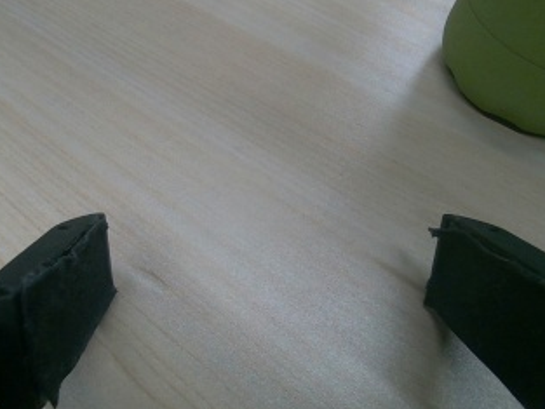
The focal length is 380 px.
How far back from the lens is the spot at pixel x=30, y=174? No need to be exact.

~4 in.

What's the distance to the spot at pixel x=535, y=160 from the camera position? No need to be exact.

~5 in.

I want to know how far the spot at pixel x=96, y=73 is from the camera. No need to be exact.

~5 in.

Quick sanity check: the spot at pixel x=368, y=150 more than 3.9 in out from the camera?

Yep.

please estimate depth for the spot at pixel x=507, y=68
No need to be exact.

~5 in.

